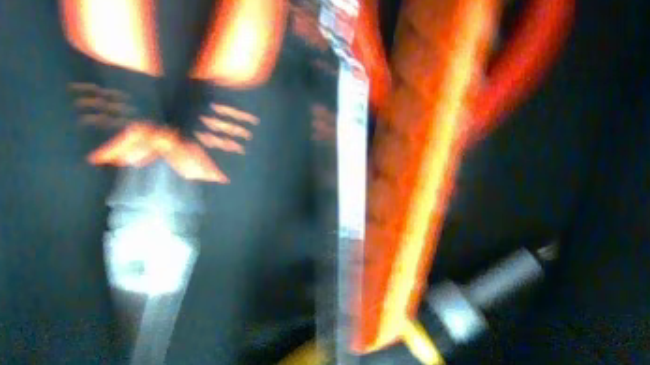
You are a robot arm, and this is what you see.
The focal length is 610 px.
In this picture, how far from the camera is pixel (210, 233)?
192 mm
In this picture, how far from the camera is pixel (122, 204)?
185 mm
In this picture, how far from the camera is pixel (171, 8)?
170 mm
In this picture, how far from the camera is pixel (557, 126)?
197 mm
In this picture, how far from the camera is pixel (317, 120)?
186 mm
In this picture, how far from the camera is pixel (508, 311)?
214 mm
